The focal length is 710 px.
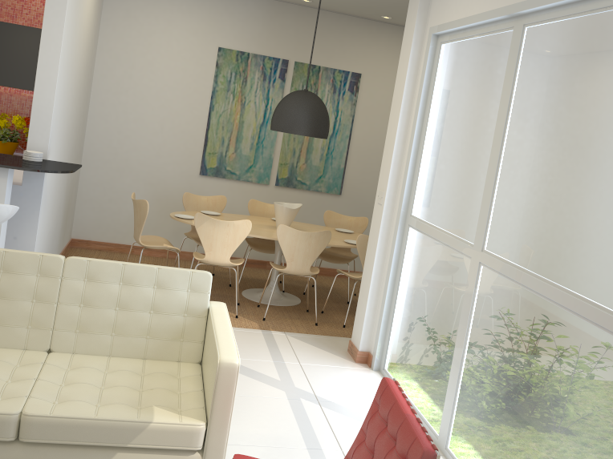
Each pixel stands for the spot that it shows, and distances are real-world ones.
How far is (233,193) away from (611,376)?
20.0ft

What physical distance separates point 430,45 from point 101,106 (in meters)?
4.27

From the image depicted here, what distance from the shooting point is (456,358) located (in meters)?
4.32

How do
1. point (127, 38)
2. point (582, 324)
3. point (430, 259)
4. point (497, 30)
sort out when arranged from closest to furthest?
point (582, 324) < point (497, 30) < point (430, 259) < point (127, 38)

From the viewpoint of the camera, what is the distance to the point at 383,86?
8.60 meters

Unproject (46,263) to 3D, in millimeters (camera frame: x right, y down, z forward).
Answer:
(-1365, 178, 3826)

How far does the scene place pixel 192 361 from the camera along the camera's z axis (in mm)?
3940

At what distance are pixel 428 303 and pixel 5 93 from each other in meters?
5.46

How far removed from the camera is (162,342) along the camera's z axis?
3.91 metres

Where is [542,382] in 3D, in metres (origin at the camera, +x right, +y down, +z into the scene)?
(1.13, 0.73, 3.38)

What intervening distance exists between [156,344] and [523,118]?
2.35 metres

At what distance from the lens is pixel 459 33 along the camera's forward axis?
192 inches

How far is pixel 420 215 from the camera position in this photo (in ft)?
17.2

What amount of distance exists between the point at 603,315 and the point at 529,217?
2.74 ft

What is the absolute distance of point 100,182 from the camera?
819 centimetres

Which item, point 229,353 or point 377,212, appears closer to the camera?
point 229,353

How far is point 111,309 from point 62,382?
19.9 inches

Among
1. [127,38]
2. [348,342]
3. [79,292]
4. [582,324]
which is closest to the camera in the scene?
[582,324]

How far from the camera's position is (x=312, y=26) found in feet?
27.3

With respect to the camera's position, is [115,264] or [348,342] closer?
[115,264]

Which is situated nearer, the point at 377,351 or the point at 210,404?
the point at 210,404

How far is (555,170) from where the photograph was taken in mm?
3473

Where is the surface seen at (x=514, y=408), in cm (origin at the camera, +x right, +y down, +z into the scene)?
(105, 90, 361)
